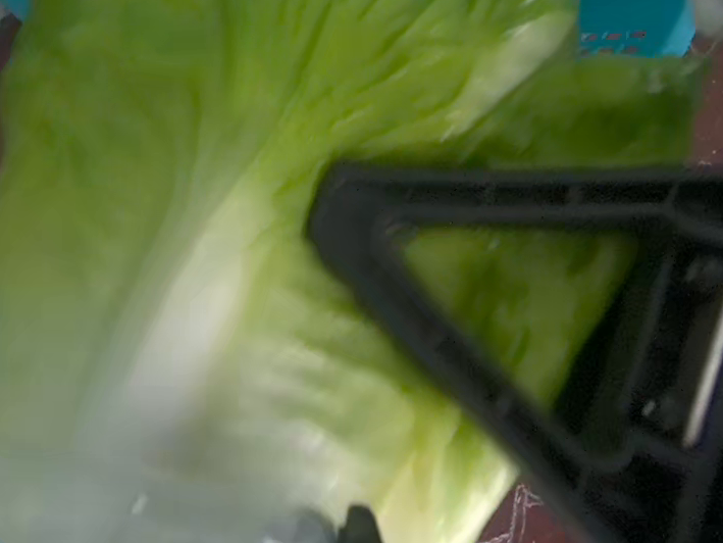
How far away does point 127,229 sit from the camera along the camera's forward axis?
0.404 ft

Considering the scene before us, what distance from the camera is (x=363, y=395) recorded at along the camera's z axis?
0.133 meters

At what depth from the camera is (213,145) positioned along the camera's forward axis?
0.125 m

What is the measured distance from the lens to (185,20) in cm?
12.9

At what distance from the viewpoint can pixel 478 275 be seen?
13.2cm

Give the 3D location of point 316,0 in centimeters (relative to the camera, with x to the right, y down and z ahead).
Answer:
(-0.9, -5.0, 12.8)

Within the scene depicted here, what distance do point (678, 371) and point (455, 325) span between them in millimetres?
35

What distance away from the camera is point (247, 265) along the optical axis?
12.6 cm

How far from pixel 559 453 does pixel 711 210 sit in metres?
0.045

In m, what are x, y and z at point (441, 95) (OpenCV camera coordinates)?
(0.015, -0.032, 0.129)

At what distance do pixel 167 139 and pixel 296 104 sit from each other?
2.5 cm

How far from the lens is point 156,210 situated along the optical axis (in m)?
0.123

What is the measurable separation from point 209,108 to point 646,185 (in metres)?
0.079

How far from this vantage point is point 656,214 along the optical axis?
4.49 inches

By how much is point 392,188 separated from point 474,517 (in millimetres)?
64

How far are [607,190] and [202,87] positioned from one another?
0.076 meters

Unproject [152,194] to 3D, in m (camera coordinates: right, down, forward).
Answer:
(-0.039, -0.014, 0.124)

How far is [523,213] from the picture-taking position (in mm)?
120
